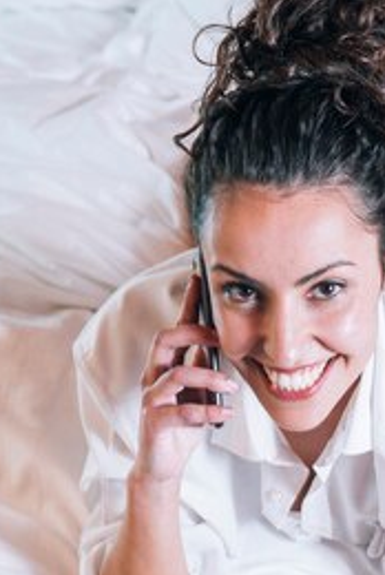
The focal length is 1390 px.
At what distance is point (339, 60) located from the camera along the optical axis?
1.08 metres

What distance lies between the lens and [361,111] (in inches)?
41.5

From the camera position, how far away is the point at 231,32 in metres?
1.13

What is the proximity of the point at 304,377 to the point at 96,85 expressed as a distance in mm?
1043

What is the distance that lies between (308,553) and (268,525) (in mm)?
47

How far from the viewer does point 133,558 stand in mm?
1139

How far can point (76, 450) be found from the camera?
1.38 meters

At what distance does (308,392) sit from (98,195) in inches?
29.8

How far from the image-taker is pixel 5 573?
1.24 meters

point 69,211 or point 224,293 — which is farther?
point 69,211

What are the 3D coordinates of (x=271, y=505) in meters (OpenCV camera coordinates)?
(0.07, 0.20, 1.27)

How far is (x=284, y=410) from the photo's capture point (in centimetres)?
110

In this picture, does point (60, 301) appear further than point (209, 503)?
Yes

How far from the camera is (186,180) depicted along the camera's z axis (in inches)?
45.1

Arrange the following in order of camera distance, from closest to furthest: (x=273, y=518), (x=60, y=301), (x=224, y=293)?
(x=224, y=293) → (x=273, y=518) → (x=60, y=301)

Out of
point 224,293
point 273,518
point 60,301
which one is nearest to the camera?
point 224,293

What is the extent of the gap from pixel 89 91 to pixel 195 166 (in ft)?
3.03

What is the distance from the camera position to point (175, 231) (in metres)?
1.73

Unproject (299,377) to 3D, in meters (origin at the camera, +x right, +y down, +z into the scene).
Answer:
(0.08, 0.07, 1.07)

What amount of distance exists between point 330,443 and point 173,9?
1056 millimetres

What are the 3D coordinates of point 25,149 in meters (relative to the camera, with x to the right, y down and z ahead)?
(-0.22, -0.18, 1.87)

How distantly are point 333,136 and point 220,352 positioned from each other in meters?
0.21

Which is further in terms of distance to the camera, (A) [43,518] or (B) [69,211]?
(B) [69,211]
